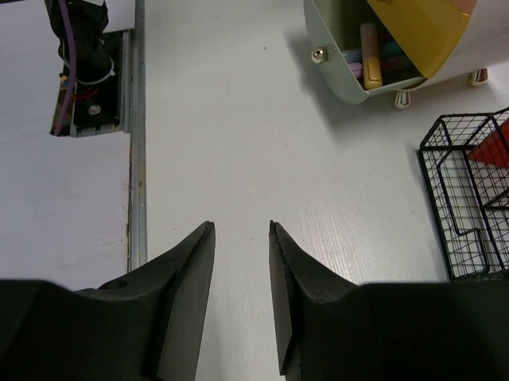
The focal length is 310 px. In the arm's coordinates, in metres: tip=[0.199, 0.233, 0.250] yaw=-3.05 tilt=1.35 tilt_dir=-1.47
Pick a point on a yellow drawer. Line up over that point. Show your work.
Yellow drawer: at (428, 28)
Where the gripper would land: (257, 300)
Gap right in the picture ≈ 0.188 m
Gap up in the picture ≈ 0.259 m
Picture right, in the arm's axes = (cos(yaw), sin(yaw)) = (cos(-3.05), sin(-3.05)) = (-0.996, -0.091)
Picture up, in the arm's axes = (-sin(yaw), cos(yaw)) = (0.091, -0.996)
Move = gap right · picture right + gap up · picture up = 0.188 · (-0.996, -0.091) + 0.259 · (0.091, -0.996) = (-0.164, -0.275) m
Goal = tip + move = (0.199, 0.233) + (-0.164, -0.275) = (0.035, -0.042) m
Distance to move = √((-0.164)² + (-0.275)²) = 0.320 m
Lined up already (within 0.02 m)? 0.320 ≥ 0.02, so no
